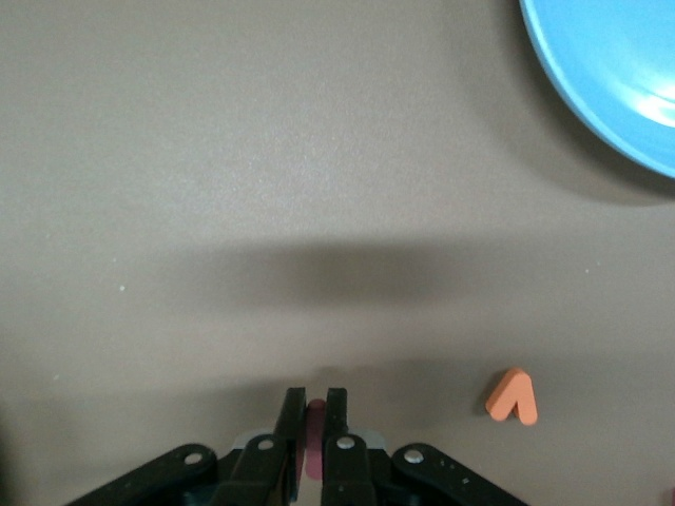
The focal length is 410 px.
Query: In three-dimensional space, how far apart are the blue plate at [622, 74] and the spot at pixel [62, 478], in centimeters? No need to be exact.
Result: 31 centimeters
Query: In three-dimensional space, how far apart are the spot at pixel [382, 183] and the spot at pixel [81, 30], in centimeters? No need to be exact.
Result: 14 centimeters
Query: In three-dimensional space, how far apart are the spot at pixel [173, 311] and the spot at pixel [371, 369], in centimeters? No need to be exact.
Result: 9 centimeters
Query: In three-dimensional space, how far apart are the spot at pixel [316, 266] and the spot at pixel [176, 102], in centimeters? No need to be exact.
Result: 9 centimeters
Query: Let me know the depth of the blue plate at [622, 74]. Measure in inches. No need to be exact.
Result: 7 inches
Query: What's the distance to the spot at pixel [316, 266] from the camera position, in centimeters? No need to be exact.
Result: 19 centimeters
